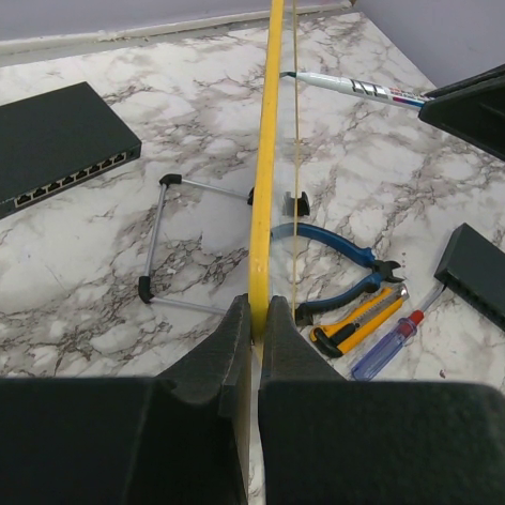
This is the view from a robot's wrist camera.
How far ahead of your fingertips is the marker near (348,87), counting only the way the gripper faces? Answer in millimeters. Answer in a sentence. Measured along the approach axis, the fingertips are short of the marker near (348,87) by 179 millimeters.
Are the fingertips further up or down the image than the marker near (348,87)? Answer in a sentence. In the image, the fingertips appear further down.
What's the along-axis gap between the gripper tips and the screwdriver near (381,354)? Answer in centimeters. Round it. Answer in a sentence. In the gripper's forward direction, the gap from the tips to the screwdriver near (381,354) measures 12 centimeters.
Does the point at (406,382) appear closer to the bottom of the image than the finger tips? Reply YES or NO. YES.
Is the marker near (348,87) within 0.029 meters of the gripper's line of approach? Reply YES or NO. NO
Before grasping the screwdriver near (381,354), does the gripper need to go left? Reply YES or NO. NO
